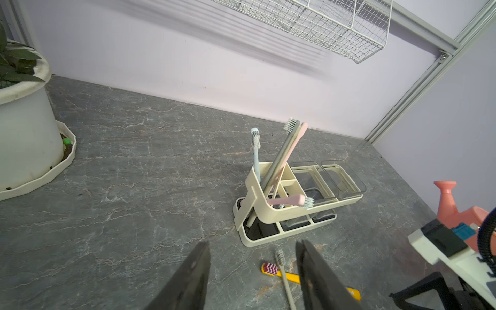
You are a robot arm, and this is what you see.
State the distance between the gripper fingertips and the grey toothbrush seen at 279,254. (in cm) 24.2
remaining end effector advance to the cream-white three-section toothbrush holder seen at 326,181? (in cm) 20.3
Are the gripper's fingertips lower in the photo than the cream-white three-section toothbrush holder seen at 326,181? yes
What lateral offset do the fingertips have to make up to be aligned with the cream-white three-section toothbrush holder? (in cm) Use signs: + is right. 14.1
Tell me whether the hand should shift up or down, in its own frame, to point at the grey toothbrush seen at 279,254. down
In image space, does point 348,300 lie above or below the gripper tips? below
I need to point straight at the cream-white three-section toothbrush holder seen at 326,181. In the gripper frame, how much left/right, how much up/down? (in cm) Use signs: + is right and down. (14.1, 10.2)
